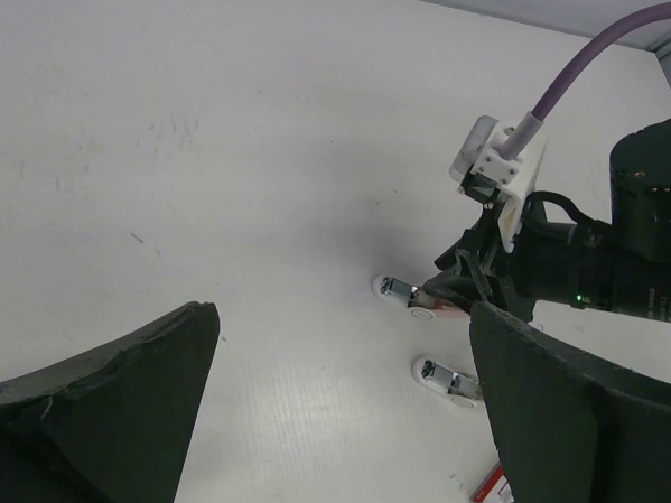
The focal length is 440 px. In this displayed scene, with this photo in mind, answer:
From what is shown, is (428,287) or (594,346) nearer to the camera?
(428,287)

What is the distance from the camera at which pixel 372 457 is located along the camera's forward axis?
37.7 centimetres

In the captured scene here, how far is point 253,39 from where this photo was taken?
475 millimetres

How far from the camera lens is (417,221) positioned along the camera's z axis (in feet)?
1.557

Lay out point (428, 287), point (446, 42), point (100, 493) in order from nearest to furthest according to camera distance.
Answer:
point (100, 493)
point (428, 287)
point (446, 42)

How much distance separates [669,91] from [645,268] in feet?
2.341

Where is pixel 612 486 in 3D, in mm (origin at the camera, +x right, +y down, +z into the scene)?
(44, 37, 68)

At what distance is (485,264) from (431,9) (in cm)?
45.9

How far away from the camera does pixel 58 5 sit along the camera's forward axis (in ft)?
1.345

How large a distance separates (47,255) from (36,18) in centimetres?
22.7

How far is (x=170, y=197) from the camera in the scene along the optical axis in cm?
38.8

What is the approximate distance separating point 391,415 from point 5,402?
0.369 metres

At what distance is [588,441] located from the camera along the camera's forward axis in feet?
0.244

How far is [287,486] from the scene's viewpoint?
346mm

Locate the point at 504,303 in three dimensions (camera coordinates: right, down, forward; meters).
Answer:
(0.120, 0.037, 0.309)

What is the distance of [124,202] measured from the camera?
37.3 centimetres

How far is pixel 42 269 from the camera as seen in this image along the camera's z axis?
13.20 inches

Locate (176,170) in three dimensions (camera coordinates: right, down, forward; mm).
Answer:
(-144, -73, 398)

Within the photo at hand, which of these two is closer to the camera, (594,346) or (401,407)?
(401,407)

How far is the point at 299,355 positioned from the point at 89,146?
0.257 metres

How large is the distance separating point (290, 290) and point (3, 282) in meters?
0.219

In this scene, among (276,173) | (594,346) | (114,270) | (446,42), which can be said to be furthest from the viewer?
(446,42)

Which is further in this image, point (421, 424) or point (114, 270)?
point (421, 424)
